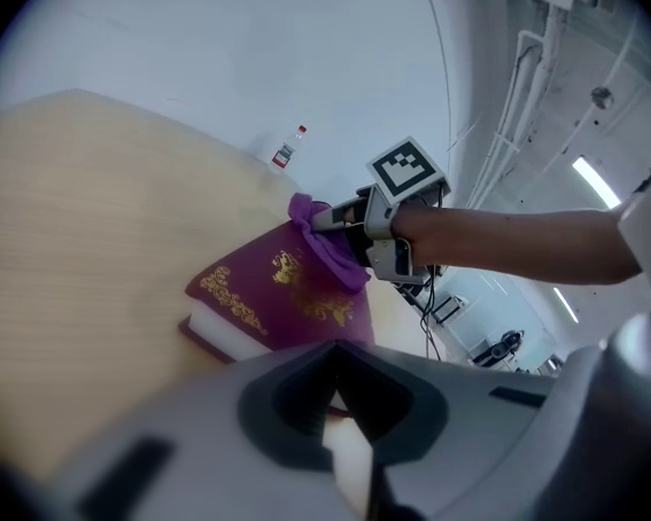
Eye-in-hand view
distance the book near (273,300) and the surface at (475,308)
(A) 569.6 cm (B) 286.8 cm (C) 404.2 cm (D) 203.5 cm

(A)

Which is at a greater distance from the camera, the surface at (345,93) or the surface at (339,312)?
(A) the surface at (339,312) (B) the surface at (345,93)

(B)

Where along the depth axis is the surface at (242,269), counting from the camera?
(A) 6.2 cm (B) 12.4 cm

(B)

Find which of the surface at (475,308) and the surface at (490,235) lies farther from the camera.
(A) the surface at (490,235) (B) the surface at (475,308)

(B)

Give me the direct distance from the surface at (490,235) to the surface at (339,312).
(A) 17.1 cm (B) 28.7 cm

(A)

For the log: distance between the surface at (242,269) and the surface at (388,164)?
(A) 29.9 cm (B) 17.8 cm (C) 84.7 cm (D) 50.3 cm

(B)

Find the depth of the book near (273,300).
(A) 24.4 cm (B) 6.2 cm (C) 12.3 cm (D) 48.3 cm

(C)

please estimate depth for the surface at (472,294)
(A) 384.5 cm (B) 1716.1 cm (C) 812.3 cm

(A)

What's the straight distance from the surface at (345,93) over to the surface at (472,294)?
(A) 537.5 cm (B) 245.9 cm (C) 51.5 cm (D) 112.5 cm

(A)

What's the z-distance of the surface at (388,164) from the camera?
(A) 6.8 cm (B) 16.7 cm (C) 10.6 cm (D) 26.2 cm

(B)

